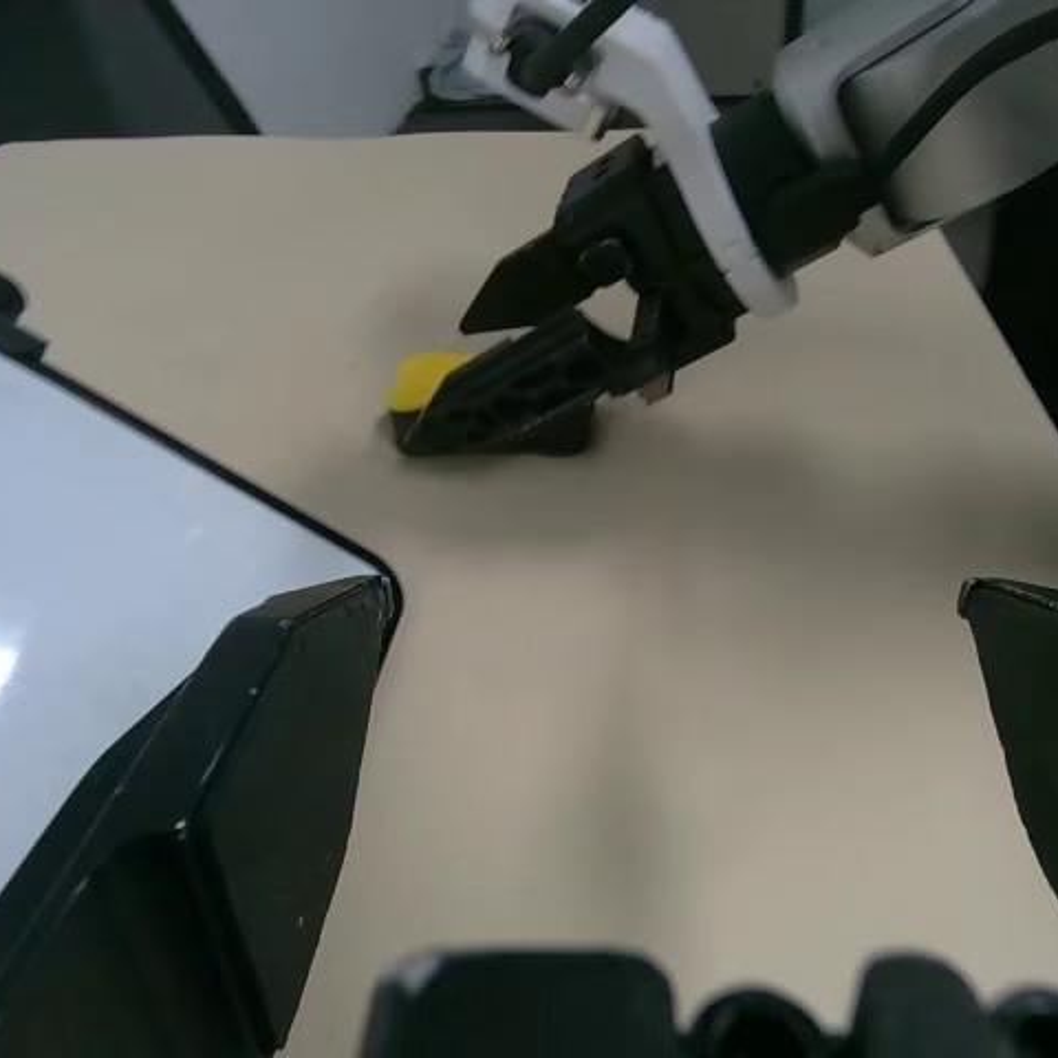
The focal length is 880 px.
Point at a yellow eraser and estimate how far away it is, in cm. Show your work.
Pixel: (419, 375)
Endpoints: (389, 411), (446, 350)
Size in pixels = √((446 − 389)² + (411 − 350)²) = 83 px
Physical size ≈ 2.9 cm
Depth = focal length × physical size ÷ size in pixels = 880 × 2.9 ÷ 83 = 30.7 cm
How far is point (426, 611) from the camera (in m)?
0.239
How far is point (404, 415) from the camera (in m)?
0.293
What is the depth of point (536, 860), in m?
0.185
